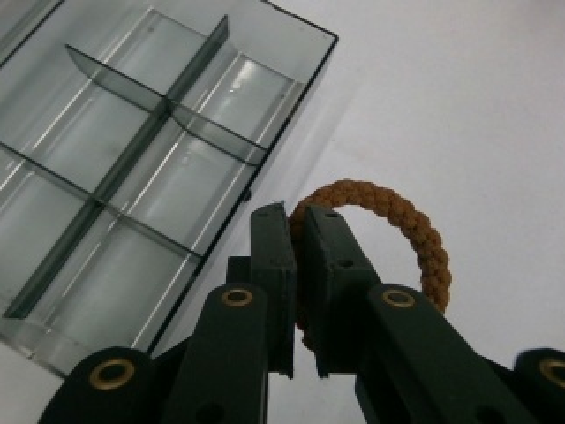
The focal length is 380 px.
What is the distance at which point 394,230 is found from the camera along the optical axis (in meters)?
0.208

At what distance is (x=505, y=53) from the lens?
253 mm

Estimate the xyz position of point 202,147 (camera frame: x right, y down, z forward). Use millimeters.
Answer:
(-43, -35, 204)

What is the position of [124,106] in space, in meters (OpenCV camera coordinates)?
(-0.087, -0.058, 0.205)

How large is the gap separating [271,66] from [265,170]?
6.7cm

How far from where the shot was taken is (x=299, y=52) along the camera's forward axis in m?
0.202

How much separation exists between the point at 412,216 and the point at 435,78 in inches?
6.73

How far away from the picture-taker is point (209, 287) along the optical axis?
18.7 centimetres

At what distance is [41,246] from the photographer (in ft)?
0.587

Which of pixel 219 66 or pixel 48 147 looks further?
pixel 219 66

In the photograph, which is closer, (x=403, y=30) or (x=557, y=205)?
(x=557, y=205)

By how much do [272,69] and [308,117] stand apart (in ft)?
0.117

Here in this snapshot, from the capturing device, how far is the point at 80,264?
0.588 feet

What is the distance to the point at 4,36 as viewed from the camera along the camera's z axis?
8.14 inches

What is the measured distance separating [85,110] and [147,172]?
0.050 m

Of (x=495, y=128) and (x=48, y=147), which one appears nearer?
(x=48, y=147)

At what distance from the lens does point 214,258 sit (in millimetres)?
181
